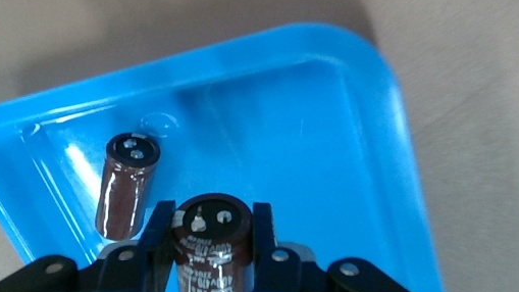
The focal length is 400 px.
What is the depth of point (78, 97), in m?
0.20
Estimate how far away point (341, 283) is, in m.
0.10
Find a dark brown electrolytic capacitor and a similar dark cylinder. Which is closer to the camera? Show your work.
Dark brown electrolytic capacitor: pixel (210, 264), depth: about 13.0 cm
Similar dark cylinder: pixel (127, 185), depth: about 21.8 cm
Compare the depths: 13.0 < 21.8
Closer: dark brown electrolytic capacitor
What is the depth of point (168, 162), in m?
0.23
